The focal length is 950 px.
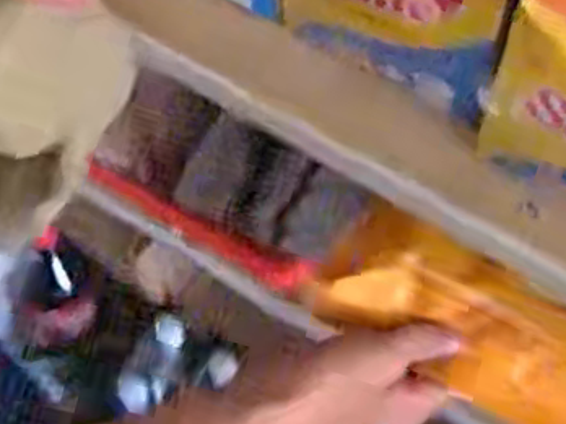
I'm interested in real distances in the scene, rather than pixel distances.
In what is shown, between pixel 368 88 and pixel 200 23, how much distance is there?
0.281 ft

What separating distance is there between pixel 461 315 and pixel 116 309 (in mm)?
664

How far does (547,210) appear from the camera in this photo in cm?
39.6

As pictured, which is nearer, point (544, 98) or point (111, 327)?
point (544, 98)

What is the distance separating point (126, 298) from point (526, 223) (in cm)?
80.3

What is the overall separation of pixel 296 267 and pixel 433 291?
181 mm

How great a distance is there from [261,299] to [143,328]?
0.36 meters

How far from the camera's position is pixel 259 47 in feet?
1.45

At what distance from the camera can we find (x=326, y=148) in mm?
438

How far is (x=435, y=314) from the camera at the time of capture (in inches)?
21.71

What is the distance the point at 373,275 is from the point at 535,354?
0.11 meters

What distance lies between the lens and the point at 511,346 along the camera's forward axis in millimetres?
559

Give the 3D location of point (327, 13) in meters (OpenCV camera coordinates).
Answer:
(0.018, -0.082, 0.387)

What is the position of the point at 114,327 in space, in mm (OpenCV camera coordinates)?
(-197, 135, 1153)

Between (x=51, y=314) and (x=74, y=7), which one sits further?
(x=51, y=314)

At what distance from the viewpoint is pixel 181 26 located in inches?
17.46

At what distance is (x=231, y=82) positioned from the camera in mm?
441

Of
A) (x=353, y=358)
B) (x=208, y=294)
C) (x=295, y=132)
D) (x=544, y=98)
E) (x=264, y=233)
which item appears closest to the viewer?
(x=544, y=98)

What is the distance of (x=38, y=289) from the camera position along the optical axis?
1.15m

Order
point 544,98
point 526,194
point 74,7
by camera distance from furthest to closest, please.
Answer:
point 526,194 → point 74,7 → point 544,98

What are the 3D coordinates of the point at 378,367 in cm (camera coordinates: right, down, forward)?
(5.4, 8.8, 54.2)

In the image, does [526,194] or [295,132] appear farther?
[295,132]

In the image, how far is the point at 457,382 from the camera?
55.9 centimetres
